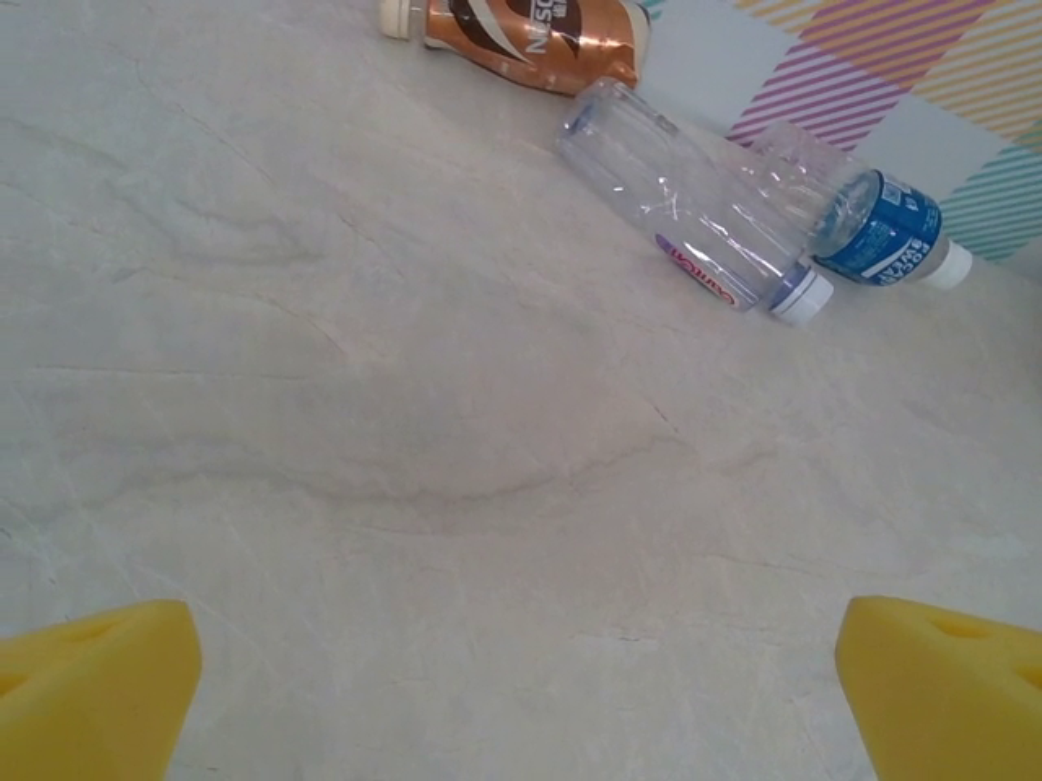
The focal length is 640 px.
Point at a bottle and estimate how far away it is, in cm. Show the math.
Position in the image: (704, 215)
Edges: (573, 104), (816, 312)
Size in the image = sqrt((816 - 573)**2 + (312 - 104)**2) = 320 px
Physical size ~ 18.1 cm
Distance = focal length * physical size / size in the image = 640 * 18.1 / 320 = 36.2 cm
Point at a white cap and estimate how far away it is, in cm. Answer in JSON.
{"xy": [956, 264], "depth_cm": 40.8}
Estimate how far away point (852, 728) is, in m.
0.282
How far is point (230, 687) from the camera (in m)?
0.217
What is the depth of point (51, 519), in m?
0.223
